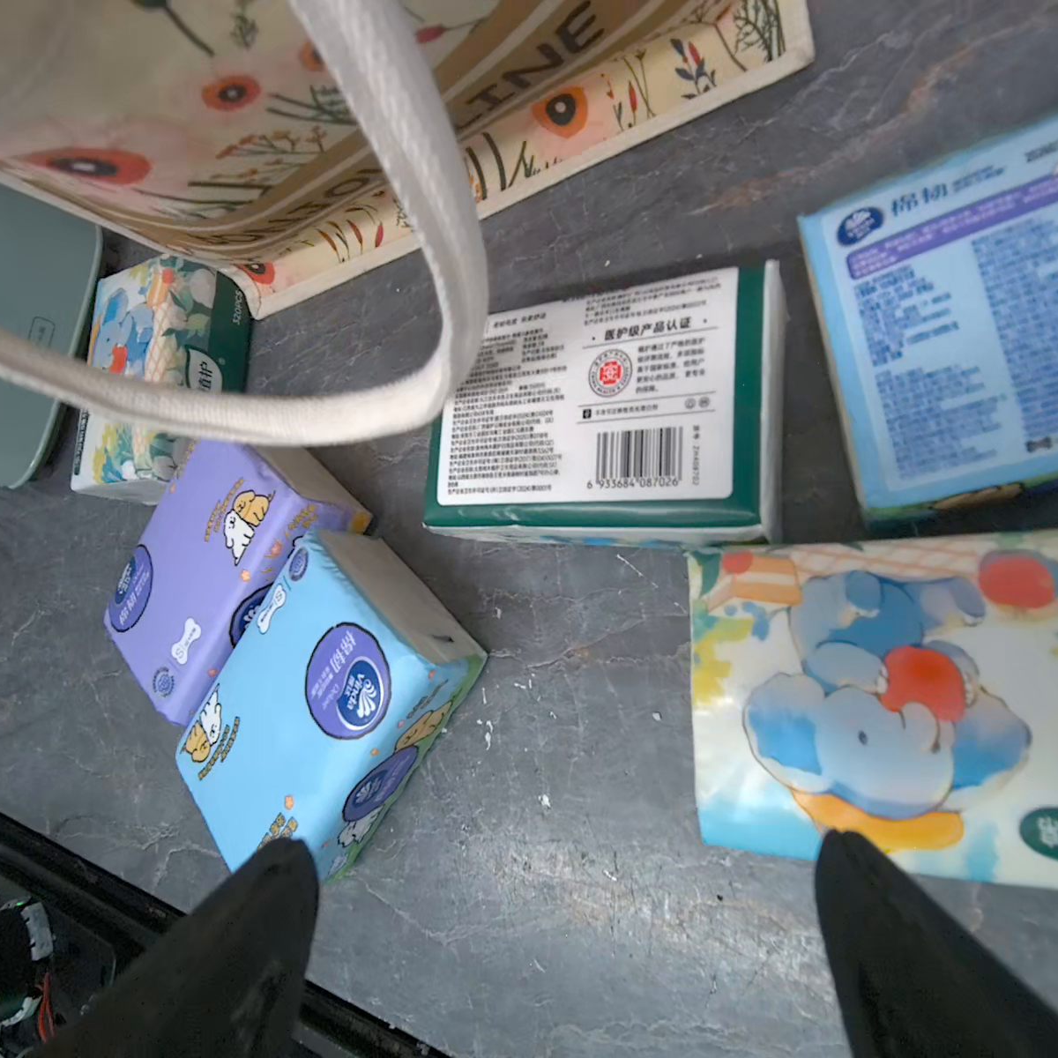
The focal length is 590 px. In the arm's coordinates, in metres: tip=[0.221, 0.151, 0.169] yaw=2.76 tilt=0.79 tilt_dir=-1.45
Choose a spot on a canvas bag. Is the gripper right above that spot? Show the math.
Canvas bag: at (190, 119)
Where the gripper would land: (710, 768)
Offset right in the picture ≈ -0.186 m
Offset up in the picture ≈ 0.233 m
Picture right, in the arm's axes = (cos(yaw), sin(yaw)) = (cos(2.76), sin(2.76)) = (-0.928, 0.372)
Picture up, in the arm's axes = (-sin(yaw), cos(yaw)) = (-0.372, -0.928)
Move = offset right * picture right + offset up * picture up = -0.186 * (-0.928, 0.372) + 0.233 * (-0.372, -0.928) = (0.086, -0.285) m
New position = tip + move = (0.221, 0.151) + (0.086, -0.285) = (0.307, -0.134) m
Distance to move = sqrt(0.086^2 + (-0.285)^2) = 0.298 m
Lined up (within 0.02 m)? 0.298 >= 0.02, so no
